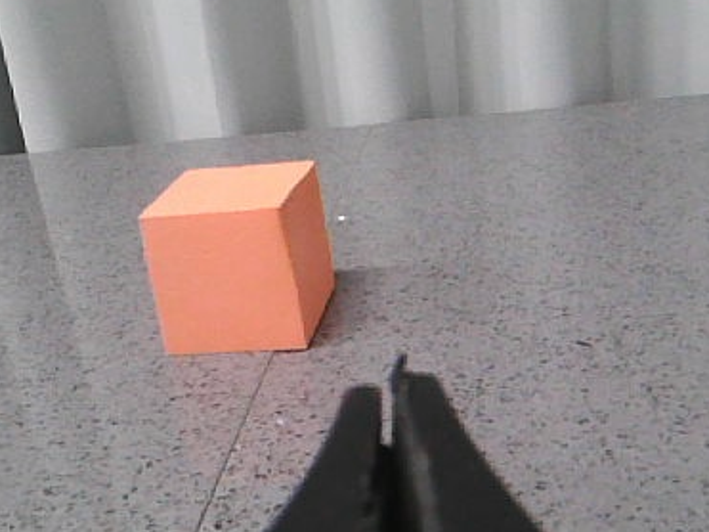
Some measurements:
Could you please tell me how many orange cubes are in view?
One
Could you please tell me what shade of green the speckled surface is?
It isn't green; it's grey
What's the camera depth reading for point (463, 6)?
26.8 inches
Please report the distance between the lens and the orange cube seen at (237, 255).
14.8 inches
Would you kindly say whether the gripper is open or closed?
It looks closed
